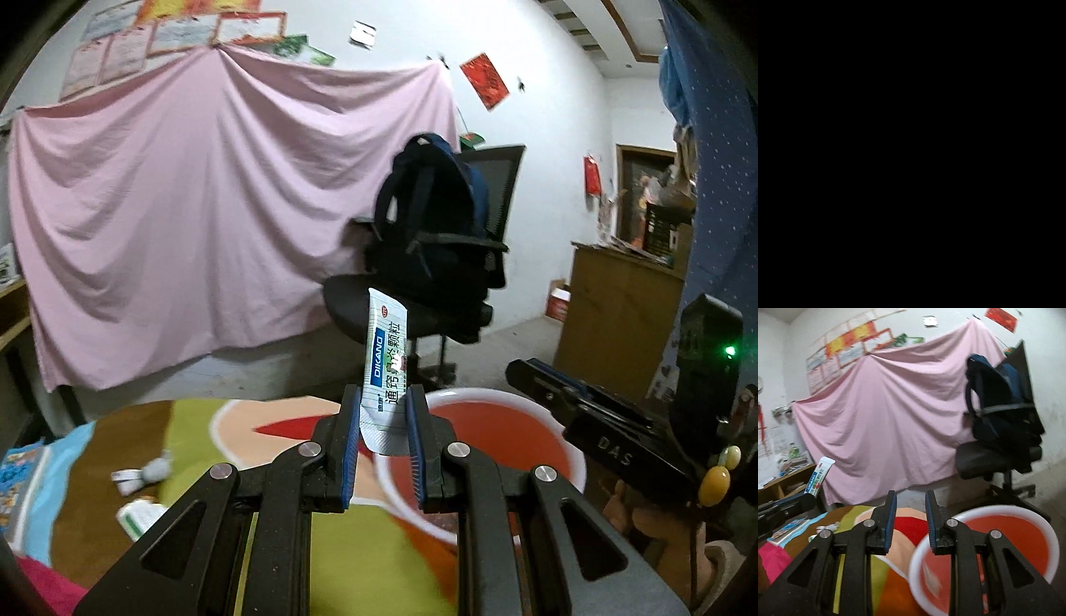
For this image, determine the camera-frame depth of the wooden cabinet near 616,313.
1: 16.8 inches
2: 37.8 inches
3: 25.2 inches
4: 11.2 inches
3
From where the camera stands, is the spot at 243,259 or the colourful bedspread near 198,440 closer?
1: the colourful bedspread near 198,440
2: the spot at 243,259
1
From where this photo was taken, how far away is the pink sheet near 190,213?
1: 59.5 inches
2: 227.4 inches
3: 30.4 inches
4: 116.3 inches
3
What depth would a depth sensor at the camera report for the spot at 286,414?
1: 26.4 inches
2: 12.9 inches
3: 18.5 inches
2
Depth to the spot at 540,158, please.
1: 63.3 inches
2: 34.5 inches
1
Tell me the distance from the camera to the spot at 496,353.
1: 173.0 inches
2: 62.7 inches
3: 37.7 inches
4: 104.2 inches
2
